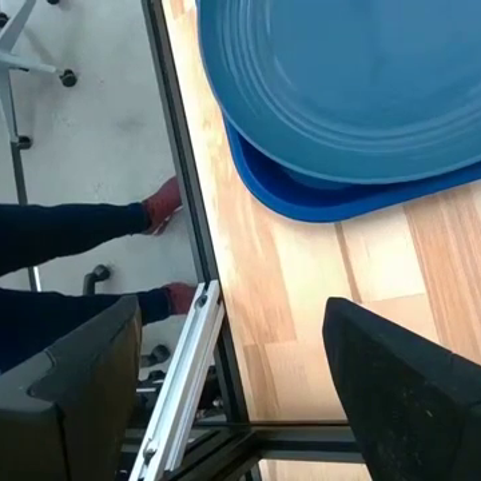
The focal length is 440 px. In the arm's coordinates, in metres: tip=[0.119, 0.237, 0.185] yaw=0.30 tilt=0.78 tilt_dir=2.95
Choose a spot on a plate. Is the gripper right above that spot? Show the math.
Plate: at (378, 91)
Going straight down, the gripper lands at: (429, 272)
Offset right in the image: about -0.029 m
Offset up in the image: about 0.112 m
Image right, in the arm's axes = (cos(yaw), sin(yaw)) = (cos(0.30), sin(0.30)) = (0.955, 0.296)
Image up, in the arm's axes = (-sin(yaw), cos(yaw)) = (-0.296, 0.955)
Move = offset right * image right + offset up * image up = -0.029 * (0.955, 0.296) + 0.112 * (-0.296, 0.955) = (-0.061, 0.098) m
Target = tip + move = (0.119, 0.237) + (-0.061, 0.098) = (0.058, 0.335) m
Length of the move = sqrt((-0.061)^2 + 0.098^2) = 0.115 m
Lined up (within 0.02 m)? 0.115 >= 0.02, so no
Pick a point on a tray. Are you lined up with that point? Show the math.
Tray: at (310, 199)
Going straight down, the gripper lands at: (429, 272)
Offset right in the image: about -0.071 m
Offset up in the image: about 0.046 m
Image right, in the arm's axes = (cos(yaw), sin(yaw)) = (cos(0.30), sin(0.30)) = (0.955, 0.296)
Image up, in the arm's axes = (-sin(yaw), cos(yaw)) = (-0.296, 0.955)
Move = offset right * image right + offset up * image up = -0.071 * (0.955, 0.296) + 0.046 * (-0.296, 0.955) = (-0.081, 0.023) m
Target = tip + move = (0.119, 0.237) + (-0.081, 0.023) = (0.038, 0.260) m
Length of the move = sqrt((-0.081)^2 + 0.023^2) = 0.084 m
Lined up (within 0.02 m)? 0.084 >= 0.02, so no
